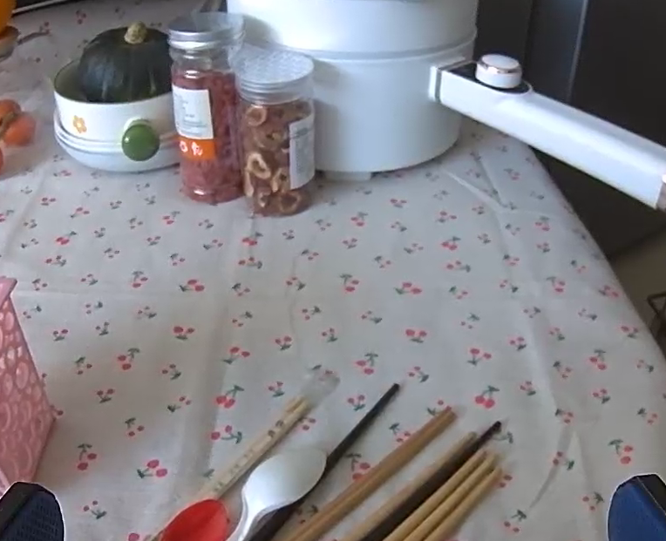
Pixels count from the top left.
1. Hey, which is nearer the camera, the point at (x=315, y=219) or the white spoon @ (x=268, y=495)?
The white spoon @ (x=268, y=495) is in front.
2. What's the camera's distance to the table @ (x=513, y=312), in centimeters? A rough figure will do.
The table @ (x=513, y=312) sits about 44 cm away.
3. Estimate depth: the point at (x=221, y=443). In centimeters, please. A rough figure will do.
Maybe 35 cm.
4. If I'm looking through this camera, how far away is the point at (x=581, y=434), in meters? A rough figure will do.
Close to 0.35 m.
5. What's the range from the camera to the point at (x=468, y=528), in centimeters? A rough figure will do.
30 cm.
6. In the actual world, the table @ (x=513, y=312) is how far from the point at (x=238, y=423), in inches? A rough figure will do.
roughly 8 in
